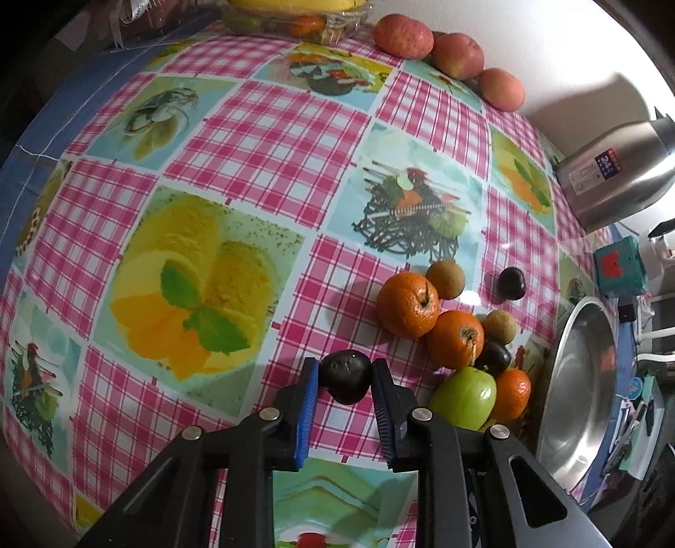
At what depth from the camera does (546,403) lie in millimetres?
141

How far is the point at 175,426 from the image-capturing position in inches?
4.52

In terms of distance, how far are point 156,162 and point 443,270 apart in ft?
0.71

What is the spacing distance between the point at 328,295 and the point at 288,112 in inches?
6.00

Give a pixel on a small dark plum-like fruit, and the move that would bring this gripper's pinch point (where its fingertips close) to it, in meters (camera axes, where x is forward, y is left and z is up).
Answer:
[347, 375], offset (-0.022, -0.003, 0.001)

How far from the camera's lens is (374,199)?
0.17 metres

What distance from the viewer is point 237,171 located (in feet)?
0.49

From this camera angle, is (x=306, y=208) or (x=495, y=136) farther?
(x=495, y=136)

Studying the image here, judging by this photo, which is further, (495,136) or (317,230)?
(495,136)

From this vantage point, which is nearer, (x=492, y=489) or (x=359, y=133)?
(x=492, y=489)

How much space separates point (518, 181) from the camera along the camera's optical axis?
21.8 cm

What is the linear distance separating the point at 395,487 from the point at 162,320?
0.18 meters

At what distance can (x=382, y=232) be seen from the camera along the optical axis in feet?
0.55

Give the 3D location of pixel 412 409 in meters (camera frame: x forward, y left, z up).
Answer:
(0.078, -0.023, -0.037)

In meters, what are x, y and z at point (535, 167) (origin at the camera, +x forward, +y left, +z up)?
(0.240, -0.255, 0.171)

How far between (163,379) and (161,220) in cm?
10.0

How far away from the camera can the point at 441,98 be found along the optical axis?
215mm

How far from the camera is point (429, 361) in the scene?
159 mm
